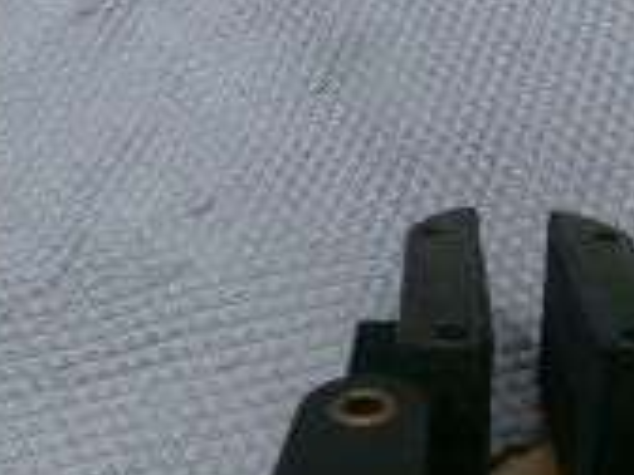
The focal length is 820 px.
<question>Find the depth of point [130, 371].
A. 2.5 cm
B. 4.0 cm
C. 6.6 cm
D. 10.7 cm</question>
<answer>D</answer>
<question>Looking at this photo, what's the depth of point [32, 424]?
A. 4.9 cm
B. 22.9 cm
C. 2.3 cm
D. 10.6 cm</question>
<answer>D</answer>
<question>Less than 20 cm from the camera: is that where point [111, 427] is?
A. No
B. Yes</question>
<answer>B</answer>
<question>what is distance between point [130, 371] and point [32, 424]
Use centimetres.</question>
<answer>1.3 cm</answer>
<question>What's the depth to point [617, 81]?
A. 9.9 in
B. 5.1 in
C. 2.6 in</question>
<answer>B</answer>
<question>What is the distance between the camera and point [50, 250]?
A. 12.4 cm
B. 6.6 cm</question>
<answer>A</answer>
